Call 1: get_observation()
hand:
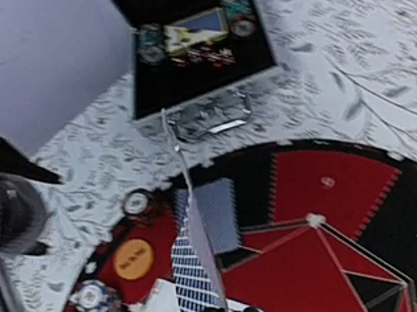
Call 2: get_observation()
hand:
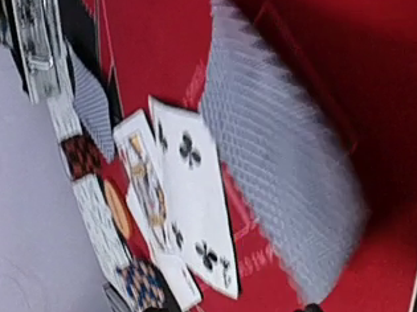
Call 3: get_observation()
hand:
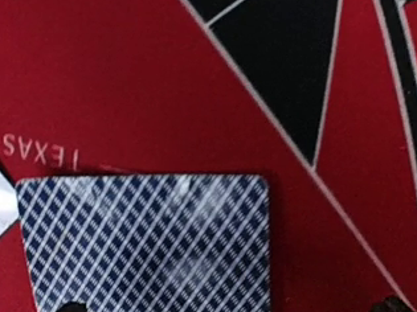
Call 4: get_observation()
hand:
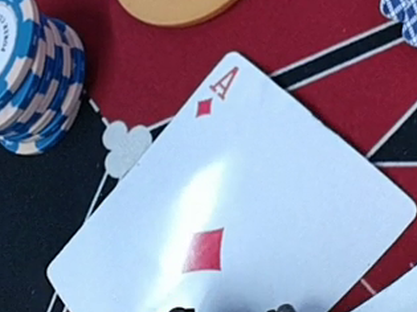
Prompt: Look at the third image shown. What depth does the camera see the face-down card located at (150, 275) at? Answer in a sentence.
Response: The estimated depth of the face-down card located at (150, 275) from the camera is 4.2 inches.

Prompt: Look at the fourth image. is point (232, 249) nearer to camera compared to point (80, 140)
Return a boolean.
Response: True

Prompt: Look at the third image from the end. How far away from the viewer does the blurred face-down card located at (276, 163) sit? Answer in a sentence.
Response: The range from the camera to the blurred face-down card located at (276, 163) is 4.8 inches.

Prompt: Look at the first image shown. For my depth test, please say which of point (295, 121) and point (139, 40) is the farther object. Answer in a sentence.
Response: Out of point (295, 121) and point (139, 40), the one further from the camera is point (139, 40).

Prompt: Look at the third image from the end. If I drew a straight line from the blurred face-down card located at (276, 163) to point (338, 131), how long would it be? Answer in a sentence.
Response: From the blurred face-down card located at (276, 163) to point (338, 131) it is 0.8 inches.

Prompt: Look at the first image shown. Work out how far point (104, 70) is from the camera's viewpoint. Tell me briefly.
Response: From the lens, point (104, 70) is about 29.5 inches away.

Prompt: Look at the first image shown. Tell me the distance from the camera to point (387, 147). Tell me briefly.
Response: Point (387, 147) has a depth from the camera of 17.7 inches.

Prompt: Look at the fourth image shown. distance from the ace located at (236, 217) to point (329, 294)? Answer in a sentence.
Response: Taking depth into account, the ace located at (236, 217) and point (329, 294) are 1.1 inches apart.

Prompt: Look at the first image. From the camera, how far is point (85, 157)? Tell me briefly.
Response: Measured from the camera, point (85, 157) is 24.8 inches away.

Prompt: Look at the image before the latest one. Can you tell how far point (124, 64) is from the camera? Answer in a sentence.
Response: Seen from the camera, point (124, 64) lies at a depth of 4.1 inches.

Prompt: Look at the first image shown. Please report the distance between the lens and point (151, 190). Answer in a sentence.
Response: The estimated depth of point (151, 190) from the camera is 21.5 inches.

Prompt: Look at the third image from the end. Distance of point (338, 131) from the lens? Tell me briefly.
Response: Looking through the camera, point (338, 131) is about 4.3 inches away.

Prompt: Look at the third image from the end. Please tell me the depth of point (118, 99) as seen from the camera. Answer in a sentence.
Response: The estimated depth of point (118, 99) from the camera is 10.5 inches.

